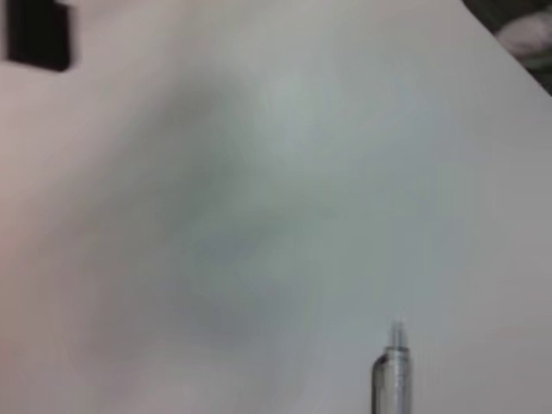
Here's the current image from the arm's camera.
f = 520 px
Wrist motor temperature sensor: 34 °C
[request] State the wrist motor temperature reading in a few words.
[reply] 34 °C
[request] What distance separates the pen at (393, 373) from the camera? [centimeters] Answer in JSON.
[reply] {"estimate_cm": 22.2}
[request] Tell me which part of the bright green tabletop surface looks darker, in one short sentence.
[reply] The surface is not bright green but pale and whitish-grey, and it looks darker in a shadowy patch left of the middle.
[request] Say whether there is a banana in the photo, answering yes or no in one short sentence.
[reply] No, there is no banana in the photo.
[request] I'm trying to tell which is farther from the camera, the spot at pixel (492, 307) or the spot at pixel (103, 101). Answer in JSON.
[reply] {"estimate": "spot at pixel (103, 101)"}
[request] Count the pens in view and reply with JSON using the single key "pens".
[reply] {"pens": 1}
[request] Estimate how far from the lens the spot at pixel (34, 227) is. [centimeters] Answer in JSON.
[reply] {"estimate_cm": 30.5}
